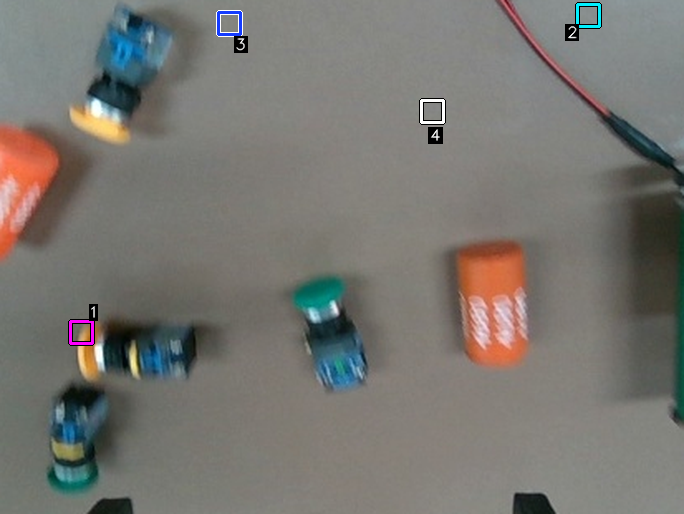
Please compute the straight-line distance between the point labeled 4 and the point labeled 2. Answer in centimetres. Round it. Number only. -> 12
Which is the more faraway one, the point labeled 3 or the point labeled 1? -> point labeled 1
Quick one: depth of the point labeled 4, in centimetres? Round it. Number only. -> 43
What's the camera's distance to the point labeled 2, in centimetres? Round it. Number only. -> 41
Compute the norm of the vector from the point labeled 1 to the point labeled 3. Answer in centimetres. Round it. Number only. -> 25
